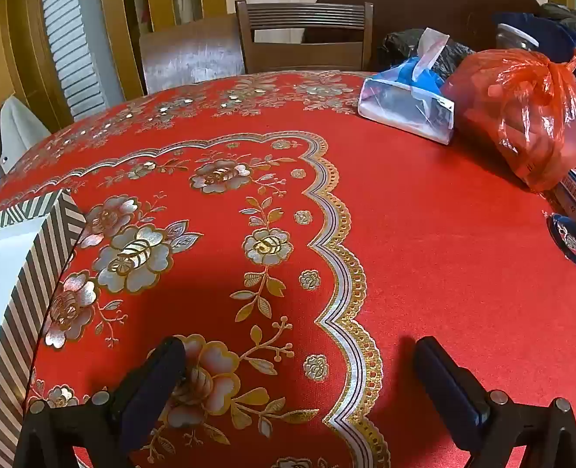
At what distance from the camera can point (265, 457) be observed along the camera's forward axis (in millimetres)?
77

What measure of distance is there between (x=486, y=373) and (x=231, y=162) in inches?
8.48

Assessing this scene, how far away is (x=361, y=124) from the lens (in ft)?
0.81

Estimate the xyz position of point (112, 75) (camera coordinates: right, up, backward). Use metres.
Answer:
(-0.716, 0.676, -0.782)

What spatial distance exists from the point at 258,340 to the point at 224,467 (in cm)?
5.9

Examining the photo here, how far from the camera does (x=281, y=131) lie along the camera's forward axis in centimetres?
23.2

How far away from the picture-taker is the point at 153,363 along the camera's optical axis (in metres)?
0.08

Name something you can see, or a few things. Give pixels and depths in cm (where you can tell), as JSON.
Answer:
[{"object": "orange plastic bag", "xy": [533, 116]}, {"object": "blue-and-white packet", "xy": [407, 103], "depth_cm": 22.3}]

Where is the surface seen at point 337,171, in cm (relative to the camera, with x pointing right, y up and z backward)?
(3.6, 4.6, -19.1)

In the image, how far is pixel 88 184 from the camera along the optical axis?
0.643ft

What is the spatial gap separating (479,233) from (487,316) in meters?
0.07

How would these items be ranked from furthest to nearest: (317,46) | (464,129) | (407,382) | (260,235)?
(317,46), (464,129), (260,235), (407,382)

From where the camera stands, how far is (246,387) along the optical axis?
0.10 metres

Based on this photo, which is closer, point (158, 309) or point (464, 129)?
point (158, 309)

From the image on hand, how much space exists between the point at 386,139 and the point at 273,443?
0.25 meters

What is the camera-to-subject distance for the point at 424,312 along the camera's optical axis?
11.8cm

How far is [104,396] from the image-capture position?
5.8 centimetres

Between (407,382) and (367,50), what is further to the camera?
(367,50)
